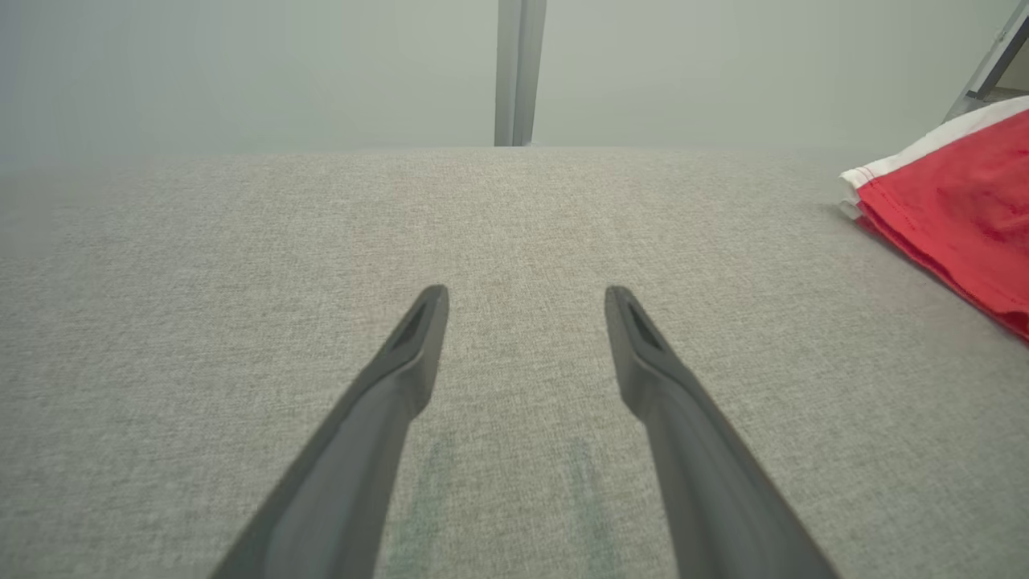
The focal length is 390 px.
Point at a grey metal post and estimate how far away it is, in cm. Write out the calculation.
Location: (519, 73)
Opposite edges: (496, 71), (537, 73)
Apparent size = √((537 − 496)² + (73 − 71)²) = 41 px
Physical size ≈ 6.3 cm
Distance from the camera = focal length × physical size ÷ apparent size = 390 × 6.3 ÷ 41 = 59.9 cm
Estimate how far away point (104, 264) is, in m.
0.182
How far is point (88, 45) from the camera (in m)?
0.410
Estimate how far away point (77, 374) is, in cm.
13.8
